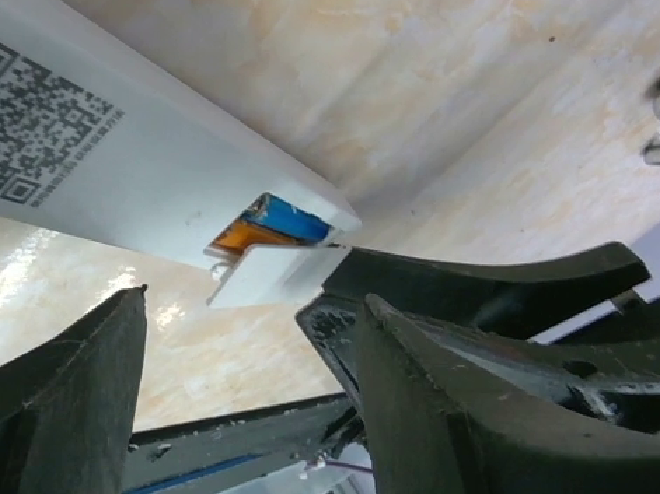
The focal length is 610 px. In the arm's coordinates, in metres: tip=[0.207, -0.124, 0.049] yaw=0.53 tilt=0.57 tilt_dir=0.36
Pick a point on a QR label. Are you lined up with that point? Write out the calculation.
QR label: pixel (6, 133)
Where the gripper would land: (208, 256)
Offset right in the picture ~ -0.033 m
Offset up in the picture ~ 0.064 m
Picture right, in the arm's axes = (cos(yaw), sin(yaw)) = (cos(0.53), sin(0.53)) = (0.863, 0.506)
Picture up, in the arm's axes = (-sin(yaw), cos(yaw)) = (-0.506, 0.863)
Move = offset right * picture right + offset up * picture up = -0.033 * (0.863, 0.506) + 0.064 * (-0.506, 0.863) = (-0.061, 0.039) m
Target = tip + move = (0.207, -0.124) + (-0.061, 0.039) = (0.146, -0.085) m
Distance to move = sqrt((-0.061)**2 + 0.039**2) = 0.072 m
Lined up (within 0.02 m)? 0.072 >= 0.02, so no
